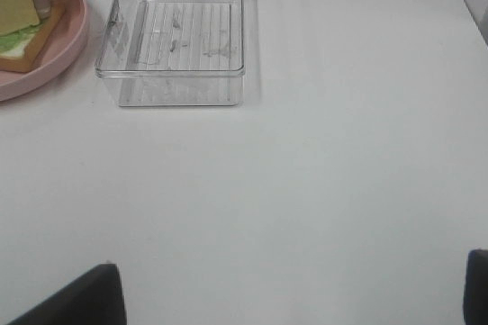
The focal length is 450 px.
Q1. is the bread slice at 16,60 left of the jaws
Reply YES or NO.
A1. YES

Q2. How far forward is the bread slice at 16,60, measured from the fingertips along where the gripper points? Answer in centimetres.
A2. approx. 35 centimetres

